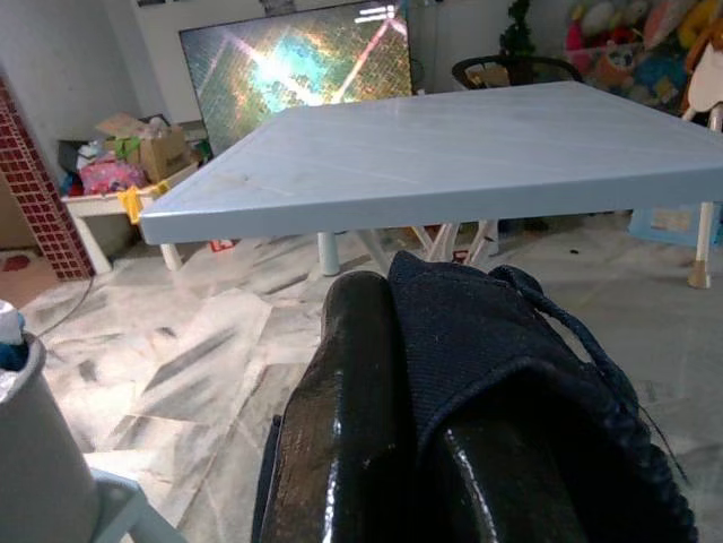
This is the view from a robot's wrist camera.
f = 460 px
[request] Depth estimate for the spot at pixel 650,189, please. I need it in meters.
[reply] 0.518m or so.
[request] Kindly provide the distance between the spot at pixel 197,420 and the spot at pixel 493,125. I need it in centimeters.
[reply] roughly 105.3cm
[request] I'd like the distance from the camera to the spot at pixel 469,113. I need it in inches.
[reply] Close to 35.6in.
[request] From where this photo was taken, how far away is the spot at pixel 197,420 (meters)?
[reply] About 1.253m.
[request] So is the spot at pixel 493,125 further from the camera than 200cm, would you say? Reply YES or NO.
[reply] NO
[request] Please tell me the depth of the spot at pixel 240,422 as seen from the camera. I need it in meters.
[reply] 1.222m from the camera.
